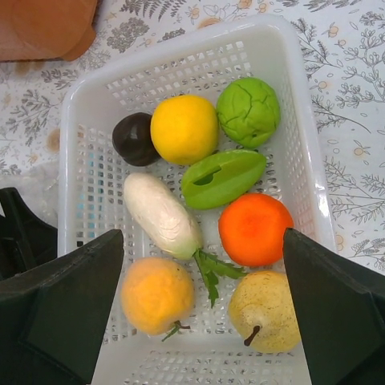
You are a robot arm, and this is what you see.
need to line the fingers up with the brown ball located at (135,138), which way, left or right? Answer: That's left.
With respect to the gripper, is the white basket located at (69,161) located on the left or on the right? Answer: Left.
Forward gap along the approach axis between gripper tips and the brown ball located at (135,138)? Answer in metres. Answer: The brown ball located at (135,138) is 0.203 m ahead.
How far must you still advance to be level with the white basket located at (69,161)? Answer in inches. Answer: It's 6.7 in.
